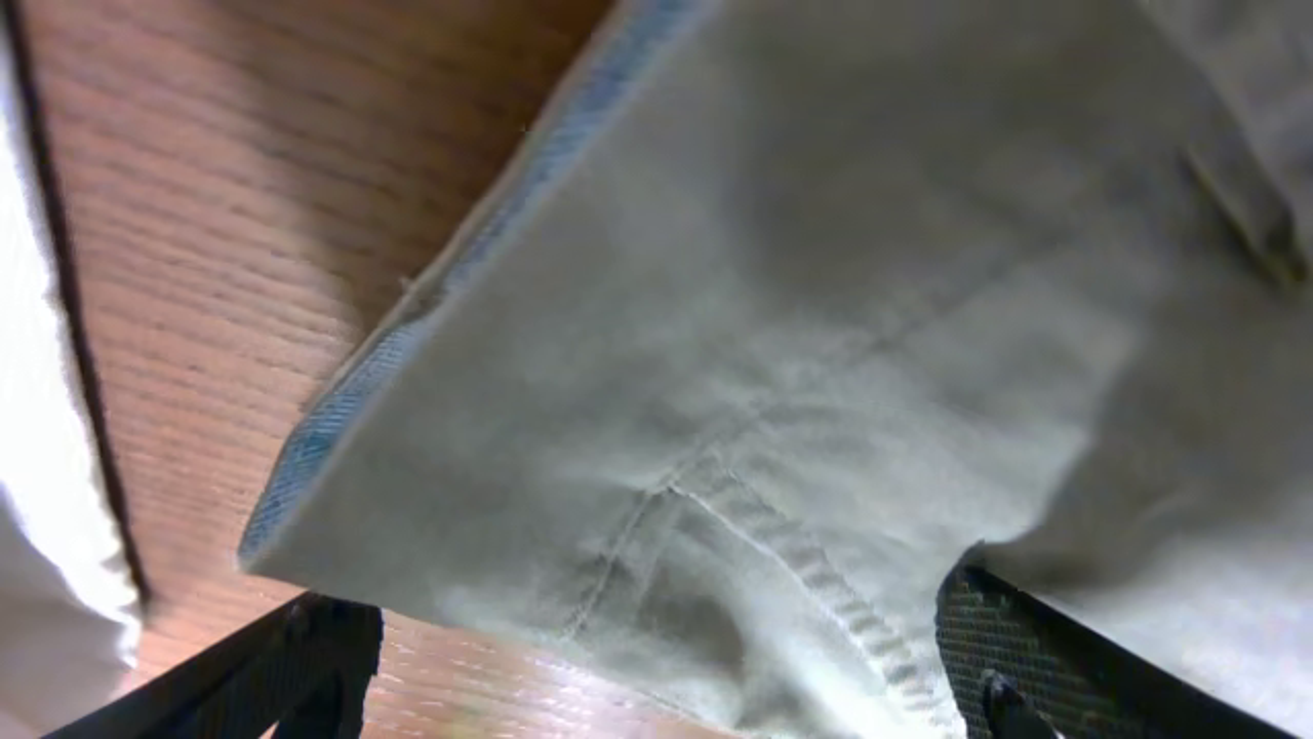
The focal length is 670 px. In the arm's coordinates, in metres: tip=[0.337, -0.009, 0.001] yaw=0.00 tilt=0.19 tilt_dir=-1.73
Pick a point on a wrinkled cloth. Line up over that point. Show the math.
Wrinkled cloth: at (850, 325)
Spot straight below the gripper: (655, 604)
Error right in the image ≈ 0.021 m
Error up in the image ≈ 0.044 m
Image right, in the arm's axes = (cos(yaw), sin(yaw)) = (cos(0.00), sin(0.00)) = (1.000, 0.000)
Image up, in the arm's axes = (-sin(yaw), cos(yaw)) = (0.000, 1.000)
Move = error right × image right + error up × image up = 0.021 × (1.000, 0.000) + 0.044 × (0.000, 1.000) = (0.021, 0.044) m
Goal = tip + move = (0.337, -0.009) + (0.021, 0.044) = (0.358, 0.035) m
Length of the move = √(0.021² + 0.044²) = 0.049 m
Lined up before the move (within 0.02 m)? 0.049 ≥ 0.02, so no
